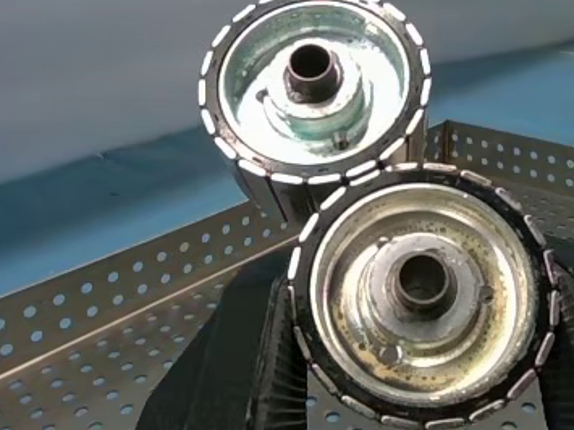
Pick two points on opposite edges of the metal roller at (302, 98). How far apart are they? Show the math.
Physical size ≈ 3.5 cm
Edge pixels: (218, 143), (419, 36)
Size in pixels = sqrt((419 - 218)^2 + (143 - 36)^2) = 228 px
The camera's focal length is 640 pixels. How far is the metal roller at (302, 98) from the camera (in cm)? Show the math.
Depth = focal length * physical size / size in pixels = 640 * 3.5 / 228 = 9.8 cm
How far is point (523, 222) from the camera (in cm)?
8.4
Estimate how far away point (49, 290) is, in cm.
32.4
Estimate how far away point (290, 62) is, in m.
0.091
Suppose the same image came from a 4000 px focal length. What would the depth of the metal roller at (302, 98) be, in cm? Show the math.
Depth = focal length * physical size / size in pixels = 4000 * 3.5 / 228 = 61.4 cm
